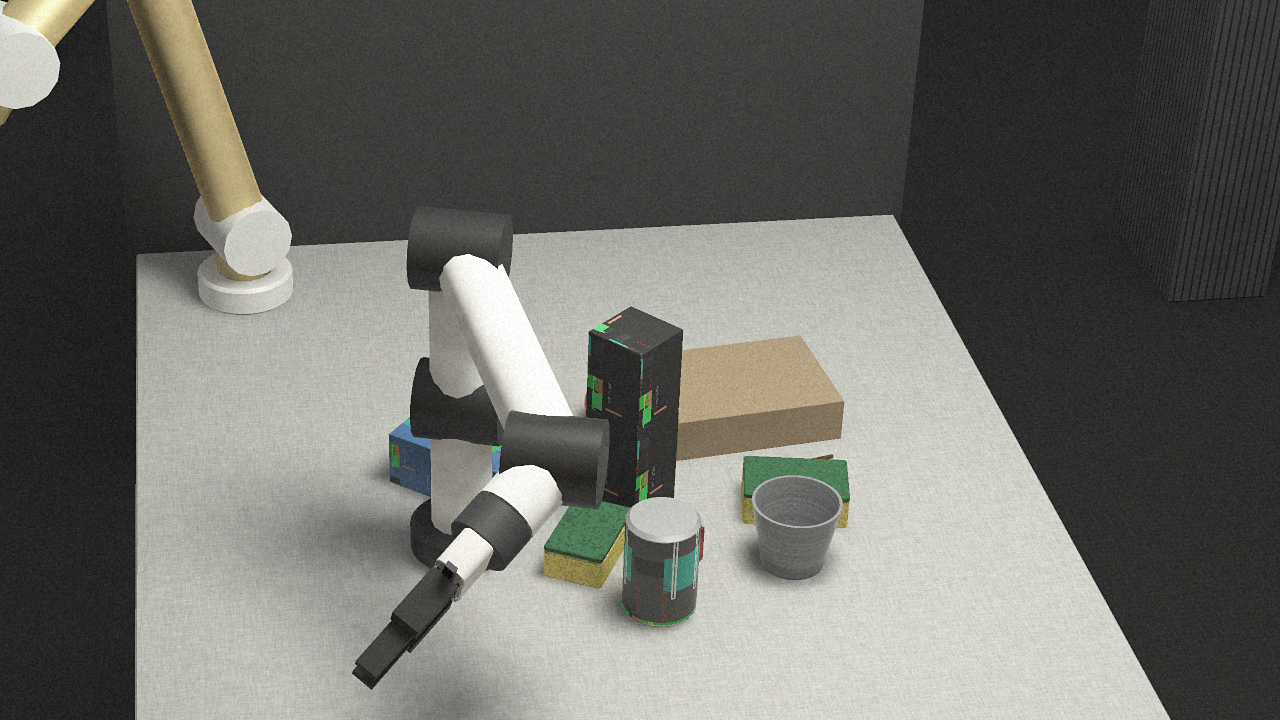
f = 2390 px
How far off is the can at (661, 561) from whoever took this picture?
Options: 1.5m | 2.3m | 0.7m | 1.0m
=> 2.3m
what is distance of the sponge at (586, 544) to the camera
Options: 2.4m | 15.9m | 8.5m | 4.5m
=> 2.4m
What's the camera's distance to the box at (636, 402)?
Options: 5.2m | 11.4m | 2.4m | 1.1m
=> 2.4m
Can you tell how far pixel (462, 481) is from the camera?
Options: 1.7m | 2.4m | 3.3m
=> 2.4m
Quick one: depth of pixel (561, 519)?
Options: 2.4m | 4.8m | 1.2m
=> 2.4m
How much distance lies between the cup at (795, 524) and the box at (636, 402), point to point?
Options: 0.8m | 0.4m | 0.2m
=> 0.2m
